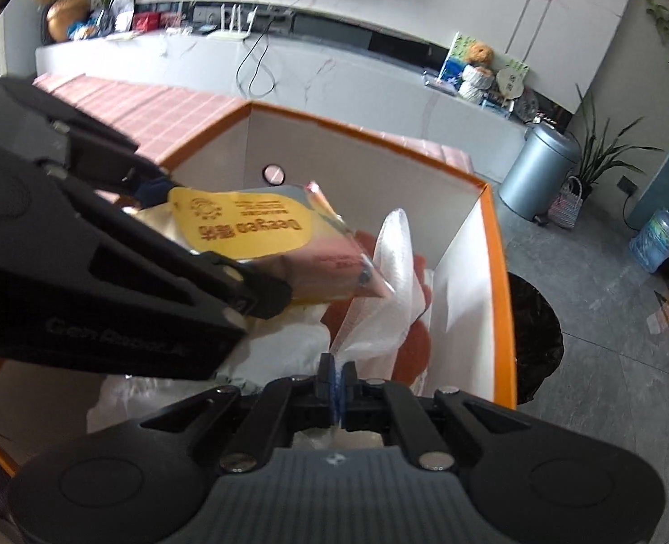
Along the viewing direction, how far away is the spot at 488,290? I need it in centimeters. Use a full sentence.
Measured from the camera, the spot at 488,290 is 18.6 cm away.
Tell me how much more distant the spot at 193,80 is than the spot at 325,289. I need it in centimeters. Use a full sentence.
The offset in depth of the spot at 193,80 relative to the spot at 325,289 is 125.7 cm.
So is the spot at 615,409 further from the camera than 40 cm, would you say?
yes
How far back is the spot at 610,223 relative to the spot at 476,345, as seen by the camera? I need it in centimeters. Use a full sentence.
The spot at 610,223 sits deeper in the scene than the spot at 476,345, by 145.9 cm.
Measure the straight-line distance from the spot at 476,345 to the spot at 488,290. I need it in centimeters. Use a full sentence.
The direct distance between the spot at 476,345 and the spot at 488,290 works out to 3.4 cm.
